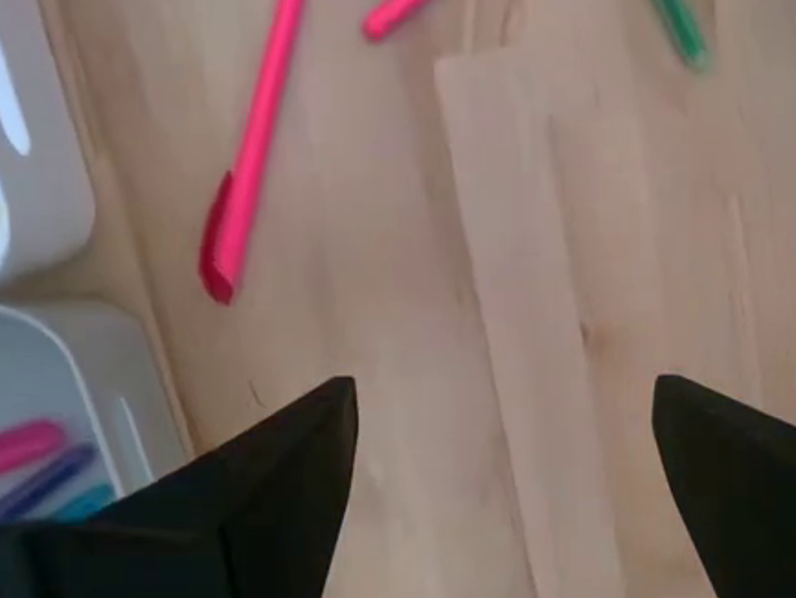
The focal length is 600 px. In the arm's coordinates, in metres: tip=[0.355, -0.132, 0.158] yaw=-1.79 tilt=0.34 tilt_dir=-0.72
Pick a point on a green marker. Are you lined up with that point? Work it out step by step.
Green marker: at (699, 65)
Spot straight below the gripper: (421, 328)
Offset right in the picture ≈ 0.132 m
Offset up in the picture ≈ 0.123 m
Picture right, in the arm's axes = (cos(yaw), sin(yaw)) = (cos(-1.79), sin(-1.79)) = (-0.217, -0.976)
Picture up, in the arm's axes = (-sin(yaw), cos(yaw)) = (0.976, -0.217)
Move = offset right · picture right + offset up · picture up = 0.132 · (-0.217, -0.976) + 0.123 · (0.976, -0.217) = (0.091, -0.156) m
New position = tip + move = (0.355, -0.132) + (0.091, -0.156) = (0.446, -0.288) m
Distance to move = √(0.091² + (-0.156)²) = 0.181 m
Lined up (within 0.02 m)? 0.181 ≥ 0.02, so no
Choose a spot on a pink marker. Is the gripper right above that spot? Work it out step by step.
Pink marker: at (238, 199)
Spot straight below the gripper: (421, 328)
Offset right in the picture ≈ -0.076 m
Offset up in the picture ≈ 0.056 m
Picture right, in the arm's axes = (cos(yaw), sin(yaw)) = (cos(-1.79), sin(-1.79)) = (-0.217, -0.976)
Picture up, in the arm's axes = (-sin(yaw), cos(yaw)) = (0.976, -0.217)
Move = offset right · picture right + offset up · picture up = -0.076 · (-0.217, -0.976) + 0.056 · (0.976, -0.217) = (0.071, 0.062) m
New position = tip + move = (0.355, -0.132) + (0.071, 0.062) = (0.426, -0.070) m
Distance to move = √(0.071² + 0.062²) = 0.094 m
Lined up (within 0.02 m)? 0.094 ≥ 0.02, so no
